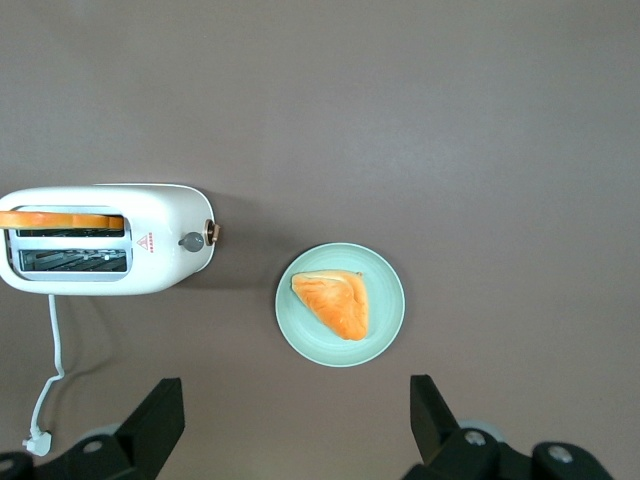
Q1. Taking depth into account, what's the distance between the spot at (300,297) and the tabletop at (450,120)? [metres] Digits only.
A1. 0.351

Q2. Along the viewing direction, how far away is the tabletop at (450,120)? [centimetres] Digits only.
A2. 57.8

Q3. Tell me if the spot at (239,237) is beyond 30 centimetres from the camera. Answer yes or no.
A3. Yes

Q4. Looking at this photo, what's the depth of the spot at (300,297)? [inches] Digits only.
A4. 23.1

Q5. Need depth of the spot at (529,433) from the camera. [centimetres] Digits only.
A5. 64.6

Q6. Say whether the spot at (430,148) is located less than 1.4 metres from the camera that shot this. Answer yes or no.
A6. Yes

